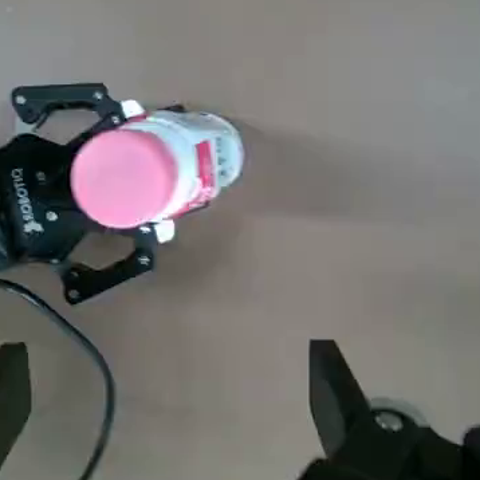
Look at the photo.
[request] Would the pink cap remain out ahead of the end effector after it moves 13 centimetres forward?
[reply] no
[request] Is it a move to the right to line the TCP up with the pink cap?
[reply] no
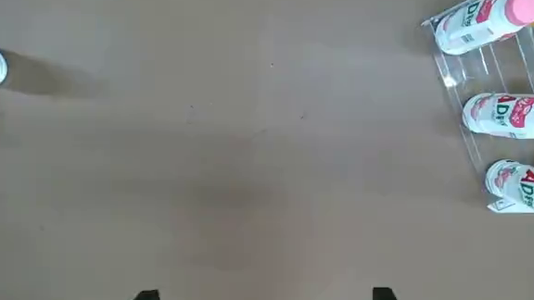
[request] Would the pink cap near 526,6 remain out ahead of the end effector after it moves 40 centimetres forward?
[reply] no
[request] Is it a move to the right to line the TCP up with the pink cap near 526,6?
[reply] yes
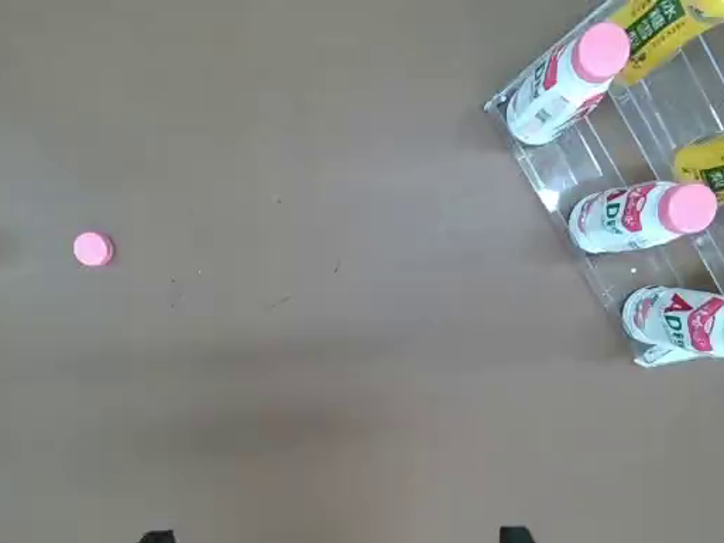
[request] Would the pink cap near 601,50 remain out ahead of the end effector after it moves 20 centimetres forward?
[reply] yes
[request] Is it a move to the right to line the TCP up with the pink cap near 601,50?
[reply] yes
